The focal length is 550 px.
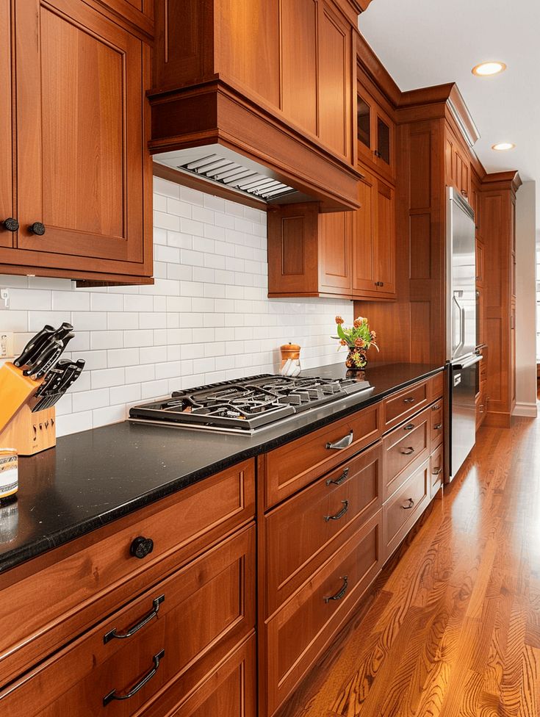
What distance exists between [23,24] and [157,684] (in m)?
1.42

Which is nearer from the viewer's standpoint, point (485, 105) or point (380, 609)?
point (380, 609)

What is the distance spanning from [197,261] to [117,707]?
1.65 meters

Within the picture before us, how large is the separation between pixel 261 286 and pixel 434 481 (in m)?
1.76

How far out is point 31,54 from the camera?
1187 millimetres

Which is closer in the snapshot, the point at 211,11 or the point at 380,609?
the point at 211,11

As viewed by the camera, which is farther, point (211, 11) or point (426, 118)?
point (426, 118)

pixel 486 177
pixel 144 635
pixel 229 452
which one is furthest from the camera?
pixel 486 177

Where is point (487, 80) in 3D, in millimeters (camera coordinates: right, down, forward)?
(1431, -1829, 3625)

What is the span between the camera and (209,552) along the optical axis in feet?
4.24

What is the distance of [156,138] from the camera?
1.57 metres

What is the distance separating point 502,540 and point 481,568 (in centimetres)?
41

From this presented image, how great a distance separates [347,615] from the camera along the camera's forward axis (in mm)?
2119

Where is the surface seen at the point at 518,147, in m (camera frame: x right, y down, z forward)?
(2.28, -1.94, 5.07)

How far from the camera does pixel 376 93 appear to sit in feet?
11.5

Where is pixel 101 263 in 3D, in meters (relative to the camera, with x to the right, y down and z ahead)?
(-0.42, -0.24, 1.39)

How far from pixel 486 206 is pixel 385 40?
3.53 metres

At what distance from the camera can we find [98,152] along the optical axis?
1377mm

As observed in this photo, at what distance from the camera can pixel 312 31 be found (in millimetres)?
2209

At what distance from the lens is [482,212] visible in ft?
20.1

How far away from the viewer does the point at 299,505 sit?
170cm

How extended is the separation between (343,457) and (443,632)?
855 millimetres

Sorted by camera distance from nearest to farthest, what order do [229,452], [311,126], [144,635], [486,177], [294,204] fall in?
[144,635] < [229,452] < [311,126] < [294,204] < [486,177]
